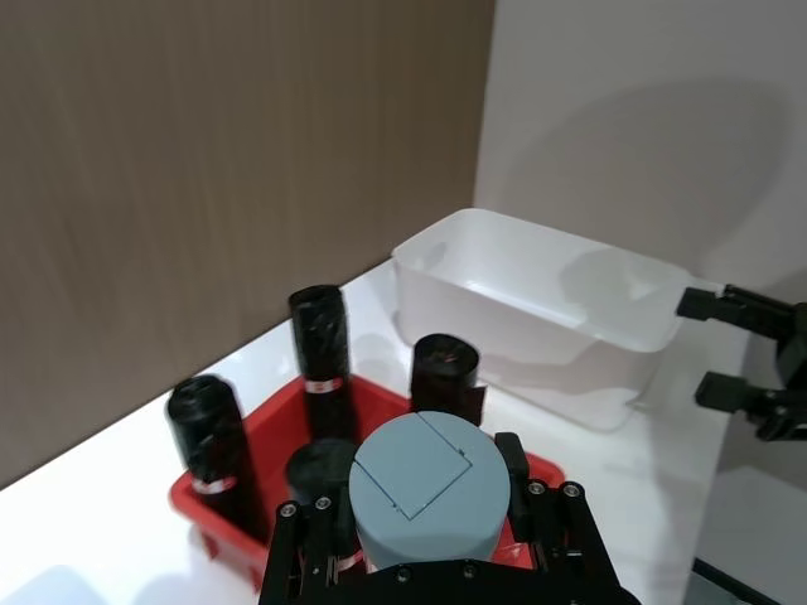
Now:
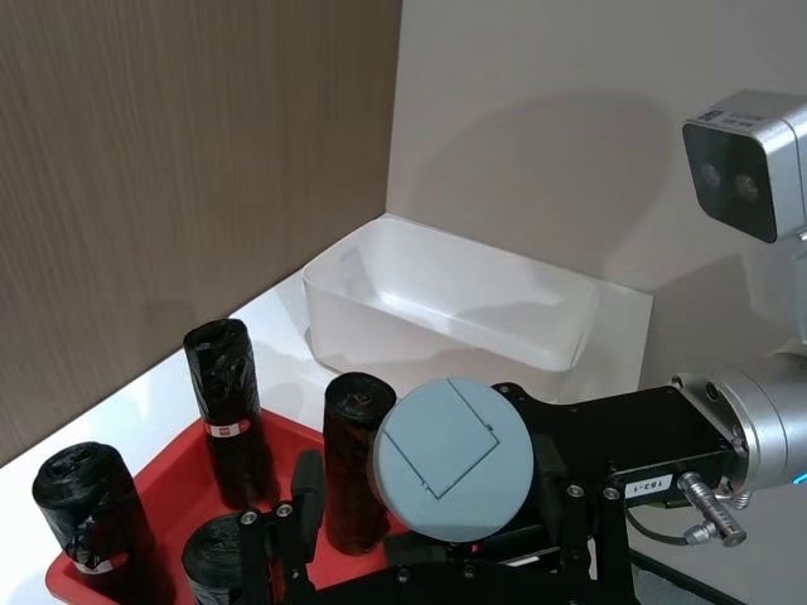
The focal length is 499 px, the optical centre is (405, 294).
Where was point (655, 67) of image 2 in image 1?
[765, 49]
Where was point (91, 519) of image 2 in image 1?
[209, 439]
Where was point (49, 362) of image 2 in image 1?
[174, 322]
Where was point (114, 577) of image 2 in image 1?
[224, 498]
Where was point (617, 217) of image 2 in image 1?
[717, 210]
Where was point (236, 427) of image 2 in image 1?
[330, 384]
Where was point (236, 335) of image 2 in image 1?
[333, 298]
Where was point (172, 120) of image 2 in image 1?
[283, 112]
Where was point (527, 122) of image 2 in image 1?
[621, 115]
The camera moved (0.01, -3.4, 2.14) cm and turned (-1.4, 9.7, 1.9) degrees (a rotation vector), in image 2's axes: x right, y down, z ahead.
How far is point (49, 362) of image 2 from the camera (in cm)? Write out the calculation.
Same point in image 1: (174, 322)
Lens distortion: small
Without the rotation = (174, 322) rotated by (1.4, -9.7, -1.9) degrees = (63, 322)
Disparity in y = 322 − 362 = -40 px
Pixels from centre = 322 − 294 = 28 px
Depth = (focal length × move down − pixels from centre × move ahead) / disparity = (499 × (-3.4) − 28 × 2.14) / (-40) = (-1696.6 − 59.92) / (-40) = -1756.52 / (-40) = 43.9 cm
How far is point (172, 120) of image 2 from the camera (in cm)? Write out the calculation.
Same point in image 1: (283, 112)
Lens distortion: small
Without the rotation = (283, 112) rotated by (1.4, -9.7, -1.9) degrees = (180, 92)
Disparity in y = 92 − 120 = -28 px
Pixels from centre = 92 − 294 = -202 px
Depth = (focal length × move down − pixels from centre × move ahead) / disparity = (499 × (-3.4) − (-202) × 2.14) / (-28) = (-1696.6 − (-432.28)) / (-28) = -1264.32 / (-28) = 45.2 cm
